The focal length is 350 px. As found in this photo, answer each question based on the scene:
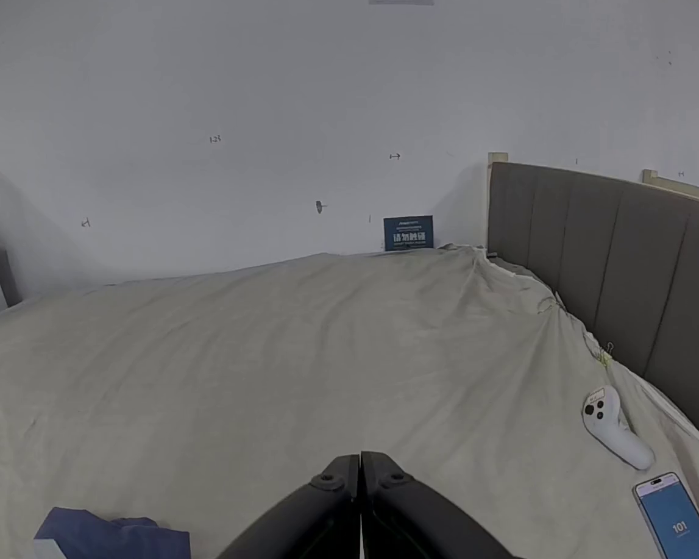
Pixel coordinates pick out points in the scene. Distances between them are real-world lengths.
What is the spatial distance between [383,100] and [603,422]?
109.1 centimetres

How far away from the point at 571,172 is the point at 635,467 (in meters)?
0.580

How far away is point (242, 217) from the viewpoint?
1.186m

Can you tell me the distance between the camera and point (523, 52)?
0.991 m

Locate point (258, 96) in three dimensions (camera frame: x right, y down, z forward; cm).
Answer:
(-30.9, -62.1, 104.9)

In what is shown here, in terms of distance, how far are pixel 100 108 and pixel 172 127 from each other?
350 millimetres

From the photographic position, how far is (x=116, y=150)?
1.075 m

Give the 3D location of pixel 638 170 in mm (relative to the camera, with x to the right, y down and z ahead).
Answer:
(1266, -513, 1131)

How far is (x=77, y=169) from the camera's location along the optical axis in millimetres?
1083

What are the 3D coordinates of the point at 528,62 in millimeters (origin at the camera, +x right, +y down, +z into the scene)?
(637, -812, 1004)

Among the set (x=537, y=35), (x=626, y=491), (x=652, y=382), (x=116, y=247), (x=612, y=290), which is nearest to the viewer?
(x=626, y=491)

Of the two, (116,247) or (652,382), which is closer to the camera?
(652,382)

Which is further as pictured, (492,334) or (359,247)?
(359,247)

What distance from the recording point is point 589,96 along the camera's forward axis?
1035 mm

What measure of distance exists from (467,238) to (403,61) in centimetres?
67.6

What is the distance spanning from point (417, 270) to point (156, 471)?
0.789m

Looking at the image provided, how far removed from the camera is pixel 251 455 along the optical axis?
40.5cm

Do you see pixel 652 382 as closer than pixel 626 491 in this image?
No

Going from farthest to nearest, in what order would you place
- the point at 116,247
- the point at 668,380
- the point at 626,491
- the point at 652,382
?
the point at 116,247 > the point at 652,382 > the point at 668,380 > the point at 626,491

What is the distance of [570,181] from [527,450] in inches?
21.69

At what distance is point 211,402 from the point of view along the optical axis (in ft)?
1.659

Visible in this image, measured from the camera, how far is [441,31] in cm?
97.6

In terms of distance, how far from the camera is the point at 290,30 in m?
0.970
